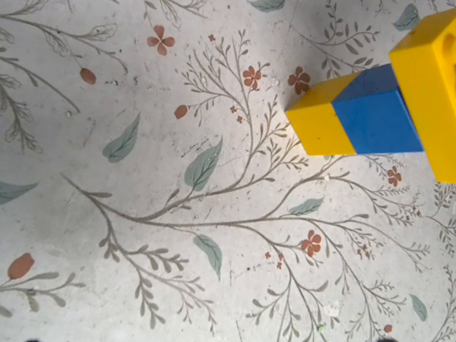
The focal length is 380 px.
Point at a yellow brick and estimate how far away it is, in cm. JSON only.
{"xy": [433, 55], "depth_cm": 12.5}
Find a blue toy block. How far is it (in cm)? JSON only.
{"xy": [370, 106], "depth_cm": 17.4}
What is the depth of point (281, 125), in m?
0.230
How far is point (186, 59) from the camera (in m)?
0.203
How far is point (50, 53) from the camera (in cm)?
17.2
